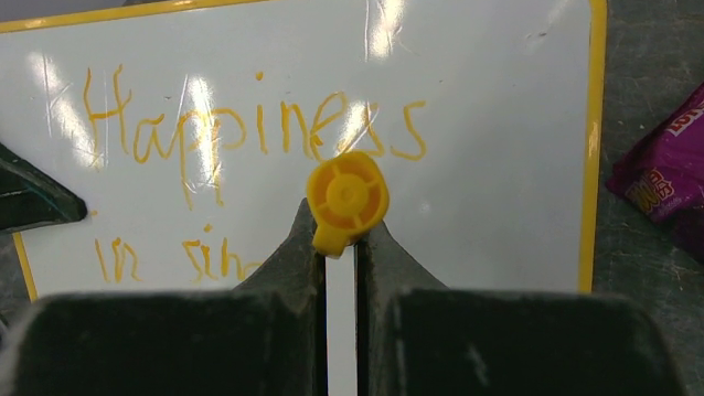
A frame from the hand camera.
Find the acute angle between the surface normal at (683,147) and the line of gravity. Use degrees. 10 deg
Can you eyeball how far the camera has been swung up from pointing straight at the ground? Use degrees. 30 deg
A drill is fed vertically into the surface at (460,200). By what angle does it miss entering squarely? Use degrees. 35 deg
